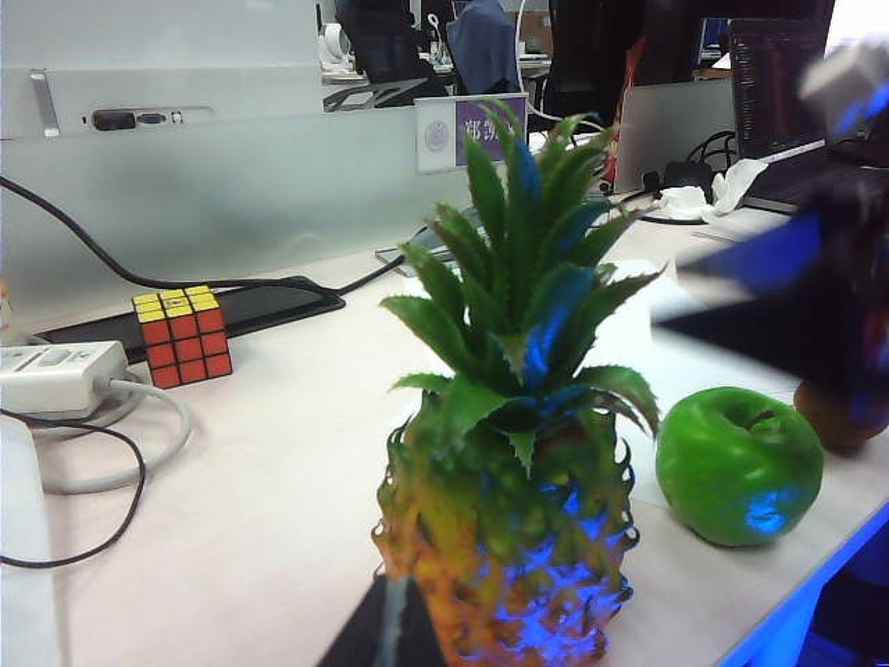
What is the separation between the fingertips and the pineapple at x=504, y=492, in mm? 112
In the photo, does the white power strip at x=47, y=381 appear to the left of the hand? Yep
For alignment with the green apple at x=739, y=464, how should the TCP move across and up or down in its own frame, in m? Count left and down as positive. (-0.142, 0.120)
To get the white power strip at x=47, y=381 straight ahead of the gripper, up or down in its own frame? down
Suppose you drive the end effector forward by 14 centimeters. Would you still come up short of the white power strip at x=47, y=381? Yep
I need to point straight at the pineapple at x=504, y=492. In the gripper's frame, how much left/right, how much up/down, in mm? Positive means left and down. (-24, 64)
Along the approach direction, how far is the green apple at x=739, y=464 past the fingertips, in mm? 170
